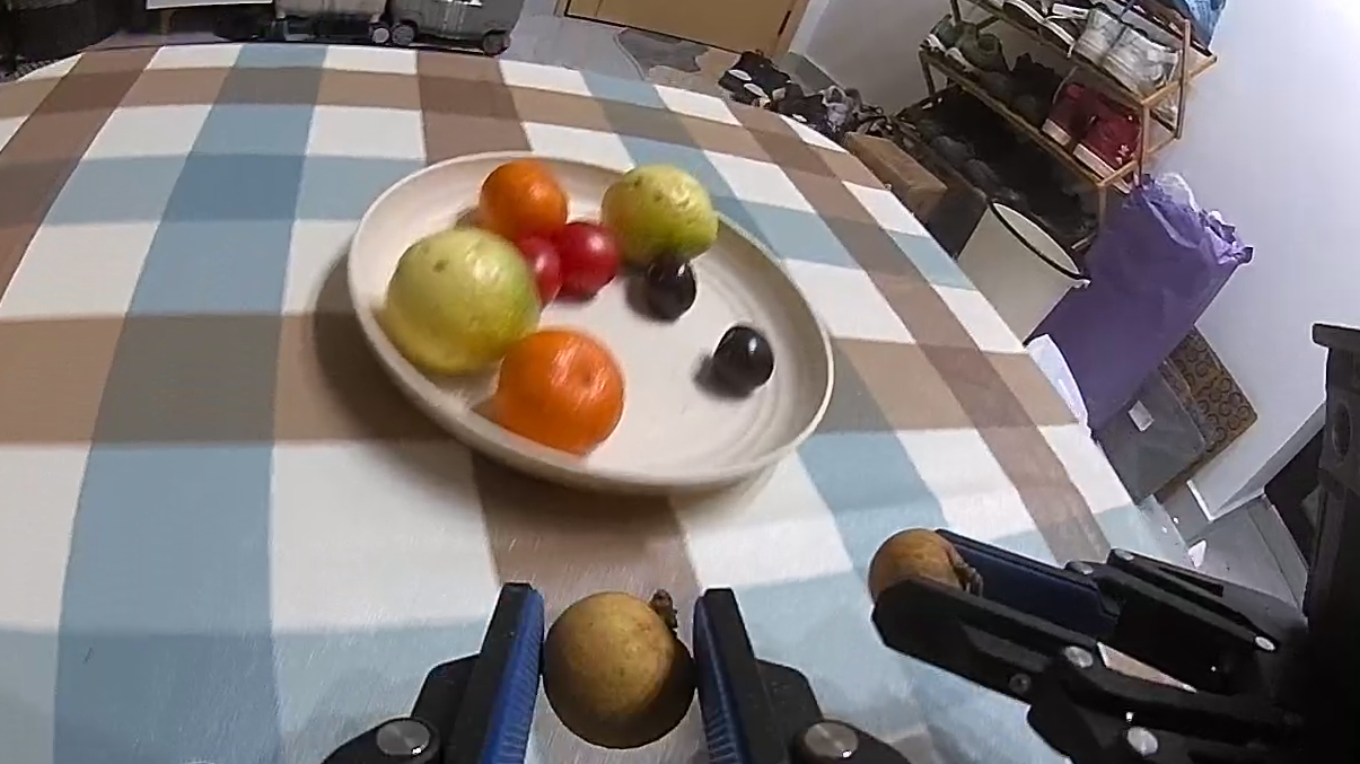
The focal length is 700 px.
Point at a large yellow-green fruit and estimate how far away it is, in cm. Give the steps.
Pixel: (464, 298)
Opposite edges: (411, 247), (505, 351)
Size in pixels = sqrt((505 - 411)^2 + (351 - 247)^2) = 140 px
Actual size ≈ 4.6 cm
Depth = focal length * actual size / size in pixels = 700 * 4.6 / 140 = 23.0 cm
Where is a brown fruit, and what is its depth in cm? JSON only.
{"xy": [915, 553], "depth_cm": 16.6}
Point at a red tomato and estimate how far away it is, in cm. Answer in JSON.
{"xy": [589, 252], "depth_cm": 27.7}
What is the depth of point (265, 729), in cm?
14.5
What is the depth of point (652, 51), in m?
2.00
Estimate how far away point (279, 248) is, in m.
0.26
